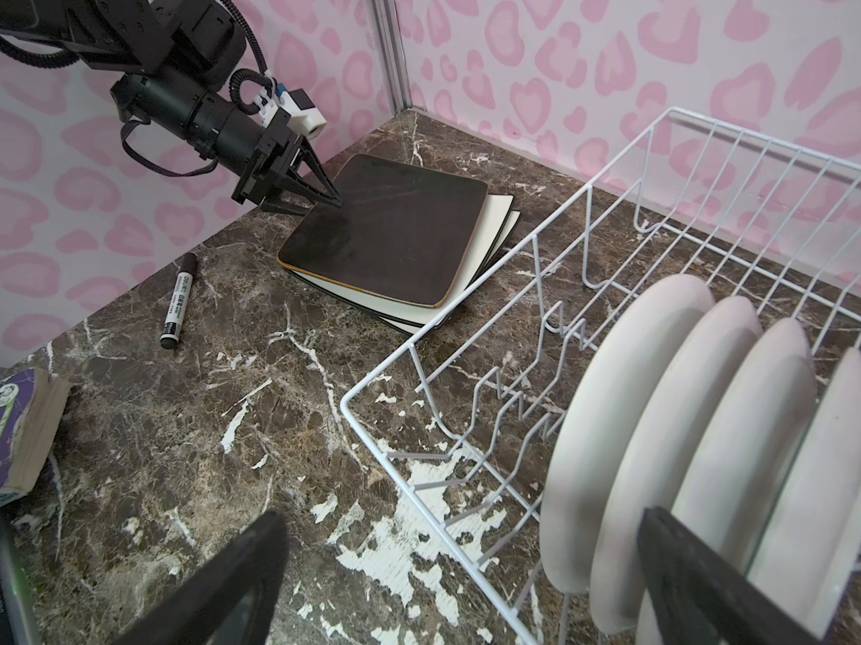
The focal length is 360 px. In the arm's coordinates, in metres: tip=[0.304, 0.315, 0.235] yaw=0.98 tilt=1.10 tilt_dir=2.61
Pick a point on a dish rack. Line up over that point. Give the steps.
Dish rack: pixel (569, 278)
Going straight down, the gripper lands at: (479, 566)
Offset right in the picture: about 0.112 m
Offset up in the picture: about 0.277 m
Picture right, in the arm's axes = (cos(yaw), sin(yaw)) = (cos(0.98), sin(0.98)) = (0.557, 0.830)
Picture up, in the arm's axes = (-sin(yaw), cos(yaw)) = (-0.830, 0.557)
Move = offset right * picture right + offset up * picture up = 0.112 * (0.557, 0.830) + 0.277 * (-0.830, 0.557) = (-0.168, 0.247) m
New position = tip + move = (0.304, 0.315) + (-0.168, 0.247) = (0.136, 0.562) m
Length of the move = sqrt((-0.168)^2 + 0.247^2) = 0.299 m
Lined up before moving (within 0.02 m)? 0.299 >= 0.02, so no
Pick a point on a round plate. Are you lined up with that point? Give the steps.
Round plate: pixel (637, 350)
Going straight down, the gripper lands at: (479, 566)
Offset right in the picture: about 0.079 m
Offset up in the picture: about 0.072 m
Picture right, in the arm's axes = (cos(yaw), sin(yaw)) = (cos(0.98), sin(0.98)) = (0.557, 0.830)
Picture up, in the arm's axes = (-sin(yaw), cos(yaw)) = (-0.830, 0.557)
Move = offset right * picture right + offset up * picture up = 0.079 * (0.557, 0.830) + 0.072 * (-0.830, 0.557) = (-0.016, 0.106) m
New position = tip + move = (0.304, 0.315) + (-0.016, 0.106) = (0.288, 0.421) m
Length of the move = sqrt((-0.016)^2 + 0.106^2) = 0.107 m
Lined up (within 0.02 m)? 0.107 >= 0.02, so no
